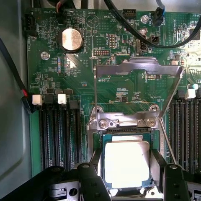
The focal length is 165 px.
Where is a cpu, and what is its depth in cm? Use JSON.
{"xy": [126, 164], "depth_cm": 14.0}
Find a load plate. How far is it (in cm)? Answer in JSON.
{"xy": [139, 64], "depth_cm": 10.7}
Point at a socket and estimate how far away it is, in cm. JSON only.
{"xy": [126, 133], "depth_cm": 15.1}
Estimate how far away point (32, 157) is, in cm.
15.2
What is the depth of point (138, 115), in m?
0.158
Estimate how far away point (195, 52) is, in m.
0.167
